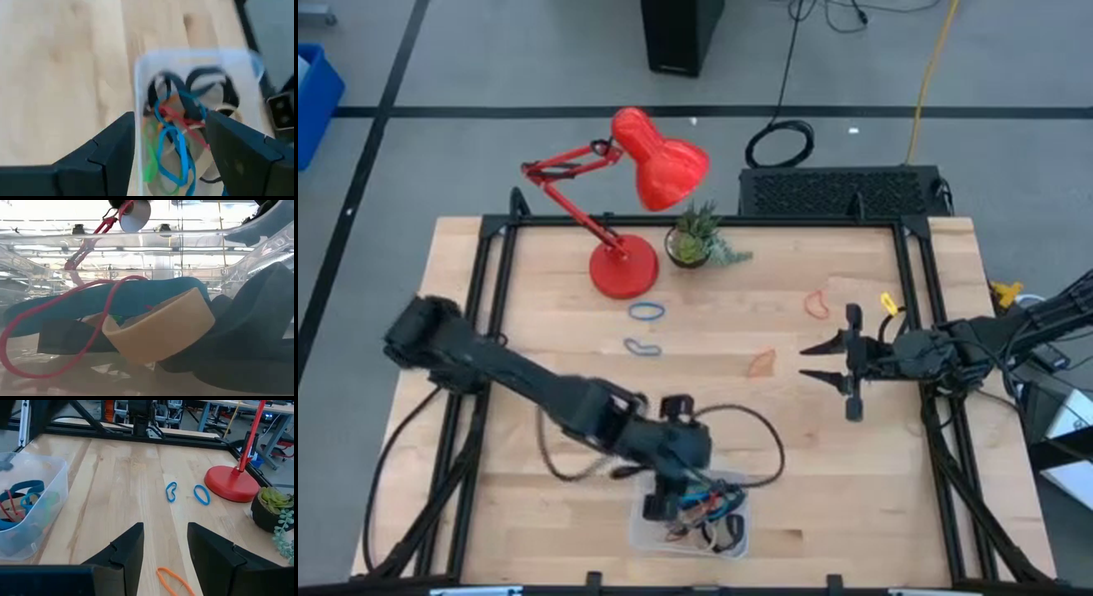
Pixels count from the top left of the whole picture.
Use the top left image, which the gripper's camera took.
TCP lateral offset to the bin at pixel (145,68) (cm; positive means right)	-1.7
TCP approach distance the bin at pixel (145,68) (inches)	7.2
